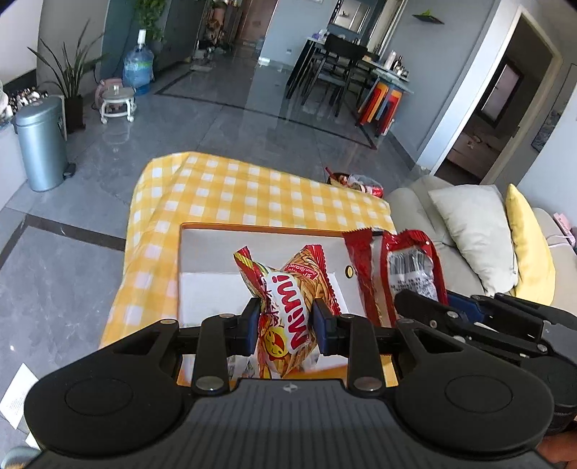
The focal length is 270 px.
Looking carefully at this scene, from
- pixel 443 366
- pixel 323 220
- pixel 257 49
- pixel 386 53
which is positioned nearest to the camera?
pixel 443 366

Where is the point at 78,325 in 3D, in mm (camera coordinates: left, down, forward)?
(647, 255, 604)

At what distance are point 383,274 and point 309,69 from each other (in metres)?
3.199

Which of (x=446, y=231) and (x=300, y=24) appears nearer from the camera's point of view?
(x=446, y=231)

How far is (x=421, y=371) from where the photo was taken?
0.060 meters

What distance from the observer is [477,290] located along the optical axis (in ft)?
2.127

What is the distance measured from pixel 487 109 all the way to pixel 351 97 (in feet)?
8.575

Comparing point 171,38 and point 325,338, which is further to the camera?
point 171,38

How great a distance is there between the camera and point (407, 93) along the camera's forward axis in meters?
2.473

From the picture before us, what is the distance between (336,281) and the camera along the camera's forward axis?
0.513 meters

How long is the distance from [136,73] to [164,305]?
2.175 metres

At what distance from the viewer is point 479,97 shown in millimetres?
1663

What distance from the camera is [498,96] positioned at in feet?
10.465

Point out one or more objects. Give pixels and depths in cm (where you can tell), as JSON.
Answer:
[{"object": "yellow checked tablecloth", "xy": [252, 195], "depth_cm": 61.4}, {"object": "red packet", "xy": [407, 267], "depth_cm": 17.2}, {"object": "yellow pillow", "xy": [526, 245]}, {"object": "white pillow", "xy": [472, 231], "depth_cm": 70.5}, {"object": "orange box", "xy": [202, 253], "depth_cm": 39.4}, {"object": "metal bin", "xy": [43, 144]}]

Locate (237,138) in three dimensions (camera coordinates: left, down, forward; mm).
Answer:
(347, -679, 1662)

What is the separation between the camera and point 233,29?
13.330ft

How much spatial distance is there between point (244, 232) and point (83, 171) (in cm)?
120.8

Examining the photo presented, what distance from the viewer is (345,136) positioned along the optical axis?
2328 mm
